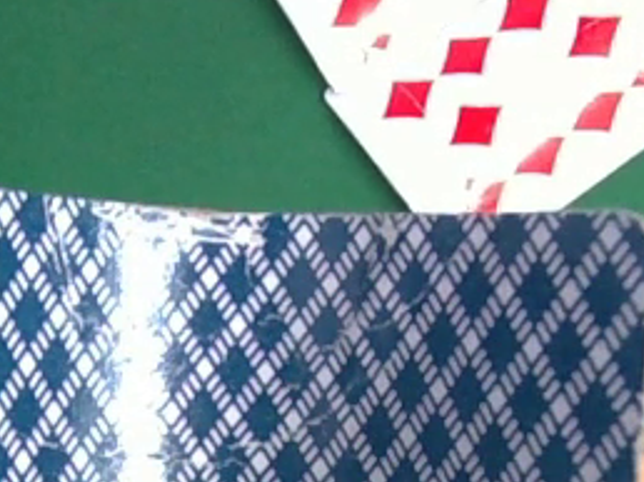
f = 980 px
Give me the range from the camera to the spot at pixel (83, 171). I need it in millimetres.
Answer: 254 mm, roughly.
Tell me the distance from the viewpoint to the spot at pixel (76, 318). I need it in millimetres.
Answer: 59 mm from the camera.
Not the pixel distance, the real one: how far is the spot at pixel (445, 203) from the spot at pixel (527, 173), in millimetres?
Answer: About 22 mm.
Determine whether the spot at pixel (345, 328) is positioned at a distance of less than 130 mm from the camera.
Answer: yes
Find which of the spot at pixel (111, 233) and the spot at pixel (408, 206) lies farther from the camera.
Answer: the spot at pixel (408, 206)
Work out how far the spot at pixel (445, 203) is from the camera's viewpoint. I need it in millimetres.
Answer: It's roughly 253 mm from the lens.
